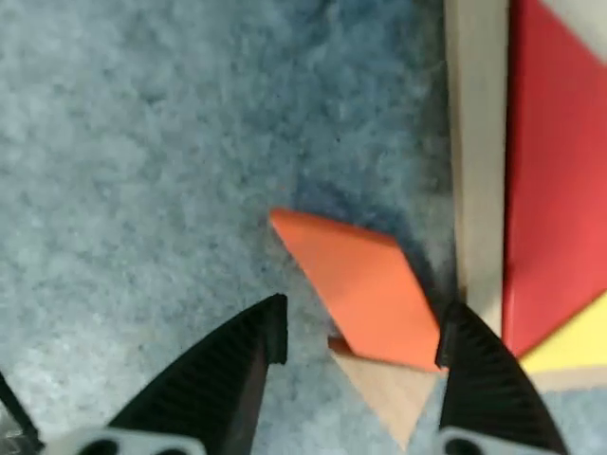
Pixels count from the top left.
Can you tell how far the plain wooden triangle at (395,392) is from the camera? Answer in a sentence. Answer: Along the camera's viewing axis, the plain wooden triangle at (395,392) is 0.131 meters out.
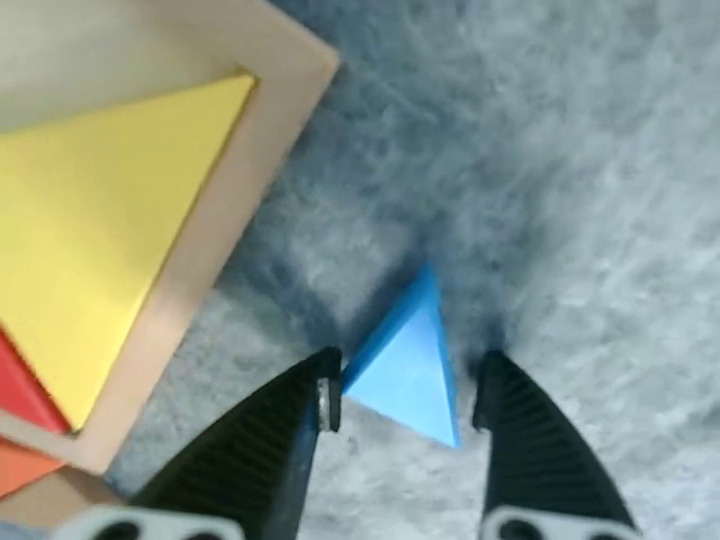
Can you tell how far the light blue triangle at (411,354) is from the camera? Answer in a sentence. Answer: Along the camera's viewing axis, the light blue triangle at (411,354) is 0.104 meters out.
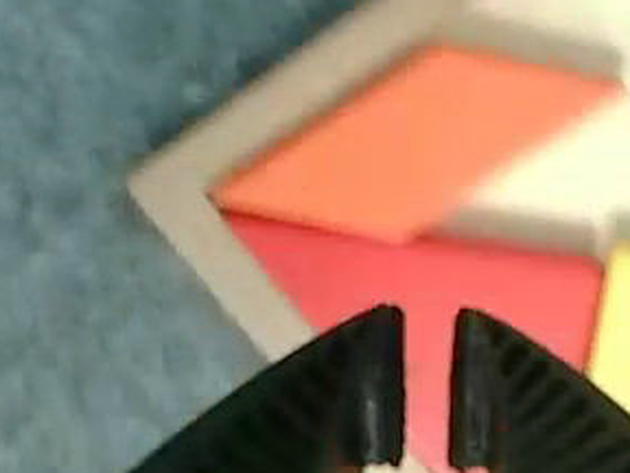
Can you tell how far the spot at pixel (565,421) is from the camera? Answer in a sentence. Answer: Along the camera's viewing axis, the spot at pixel (565,421) is 0.105 meters out.
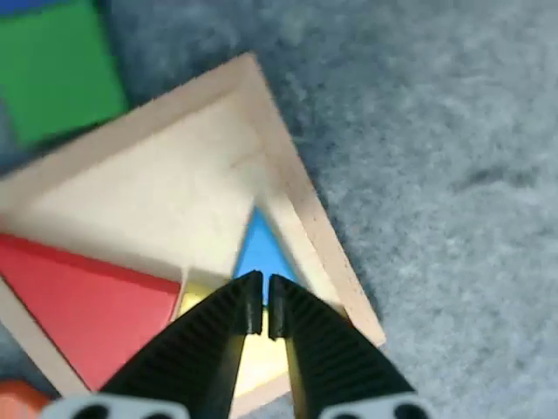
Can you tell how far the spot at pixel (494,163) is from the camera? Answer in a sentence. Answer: Along the camera's viewing axis, the spot at pixel (494,163) is 0.155 meters out.
